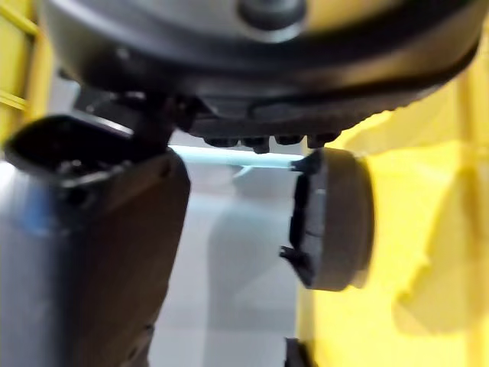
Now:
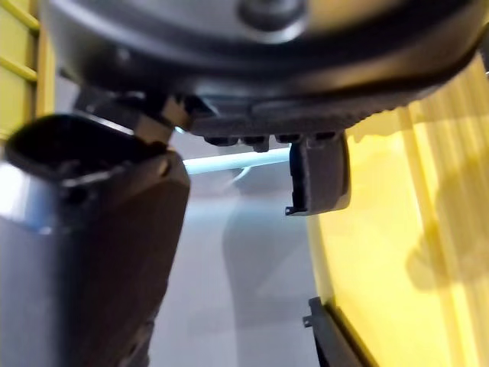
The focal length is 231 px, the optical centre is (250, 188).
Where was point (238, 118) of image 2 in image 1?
on the gripper
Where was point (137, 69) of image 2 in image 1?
on the gripper
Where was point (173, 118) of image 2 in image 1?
on the gripper
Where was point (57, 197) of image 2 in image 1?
on the gripper
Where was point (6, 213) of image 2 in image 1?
moved
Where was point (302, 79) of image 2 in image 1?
on the gripper
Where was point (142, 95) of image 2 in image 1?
on the gripper
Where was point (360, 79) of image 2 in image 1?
on the gripper
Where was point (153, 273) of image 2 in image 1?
on the gripper
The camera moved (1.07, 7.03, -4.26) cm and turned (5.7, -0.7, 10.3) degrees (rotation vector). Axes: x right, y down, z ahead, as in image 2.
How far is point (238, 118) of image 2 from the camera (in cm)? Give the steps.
Same point in image 1: it moves with the camera, so can't triangulate
Depth ~ 6.6 cm
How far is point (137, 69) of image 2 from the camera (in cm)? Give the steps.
Same point in image 1: it moves with the camera, so can't triangulate
Depth ~ 4.7 cm
